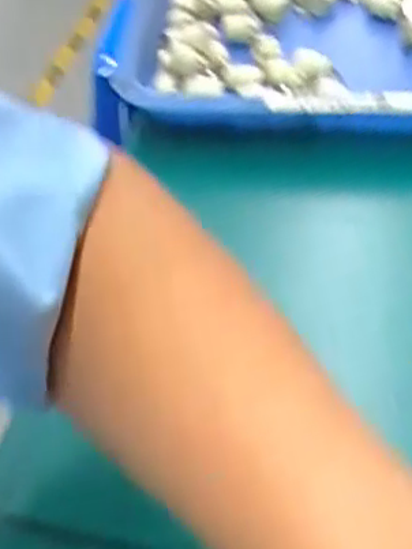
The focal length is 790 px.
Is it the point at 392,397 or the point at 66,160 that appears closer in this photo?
the point at 66,160

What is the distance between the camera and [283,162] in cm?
52.6

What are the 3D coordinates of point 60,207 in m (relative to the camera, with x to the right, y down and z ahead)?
(-0.048, -0.022, 0.266)

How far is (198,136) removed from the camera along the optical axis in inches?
21.22

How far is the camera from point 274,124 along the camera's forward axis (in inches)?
20.33

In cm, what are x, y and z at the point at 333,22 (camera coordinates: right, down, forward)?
(10.7, -21.2, 64.9)

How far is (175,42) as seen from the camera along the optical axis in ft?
1.922

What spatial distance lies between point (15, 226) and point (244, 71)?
1.157 ft

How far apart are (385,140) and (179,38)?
183 millimetres

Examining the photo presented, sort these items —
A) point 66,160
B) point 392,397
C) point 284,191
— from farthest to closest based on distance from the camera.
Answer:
point 284,191 > point 392,397 > point 66,160

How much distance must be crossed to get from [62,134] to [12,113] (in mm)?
19

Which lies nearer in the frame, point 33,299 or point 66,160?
point 33,299

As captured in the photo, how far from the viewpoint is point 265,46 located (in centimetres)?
58.2

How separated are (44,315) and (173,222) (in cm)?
5.6

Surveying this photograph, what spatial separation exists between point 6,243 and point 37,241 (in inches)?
0.48

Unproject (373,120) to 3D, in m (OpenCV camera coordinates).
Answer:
(0.109, -0.101, 0.509)

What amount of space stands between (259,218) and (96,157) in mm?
263

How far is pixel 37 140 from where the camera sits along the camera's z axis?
276 millimetres

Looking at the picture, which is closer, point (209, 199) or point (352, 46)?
point (209, 199)

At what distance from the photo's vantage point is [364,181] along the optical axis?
515 millimetres

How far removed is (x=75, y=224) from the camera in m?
0.270

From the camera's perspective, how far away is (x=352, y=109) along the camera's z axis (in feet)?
1.708

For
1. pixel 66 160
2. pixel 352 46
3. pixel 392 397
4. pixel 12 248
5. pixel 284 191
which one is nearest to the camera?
pixel 12 248
